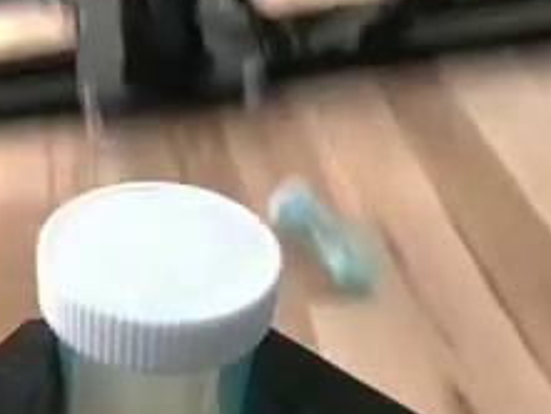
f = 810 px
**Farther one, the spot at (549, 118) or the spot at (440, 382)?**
spot at (549, 118)

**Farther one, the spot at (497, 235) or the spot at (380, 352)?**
spot at (497, 235)

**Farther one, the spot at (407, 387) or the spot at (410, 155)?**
spot at (410, 155)

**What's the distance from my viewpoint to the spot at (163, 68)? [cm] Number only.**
55.0

